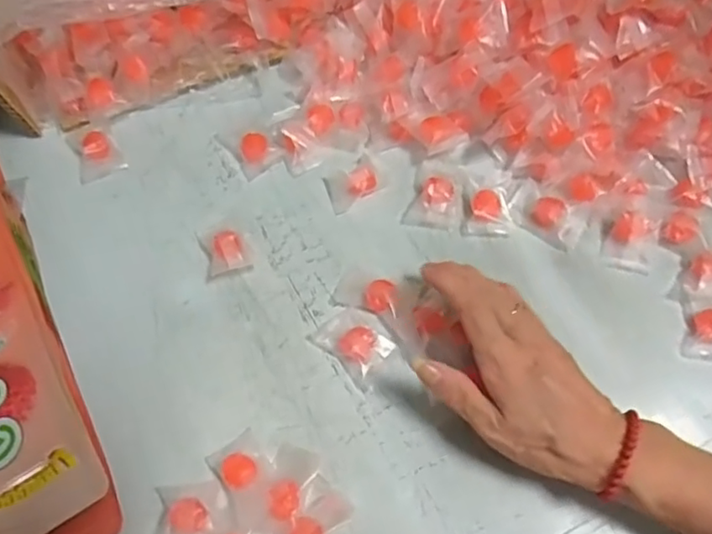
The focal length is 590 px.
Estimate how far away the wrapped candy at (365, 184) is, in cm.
44.2
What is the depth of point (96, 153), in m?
0.455
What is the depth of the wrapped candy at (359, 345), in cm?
38.9
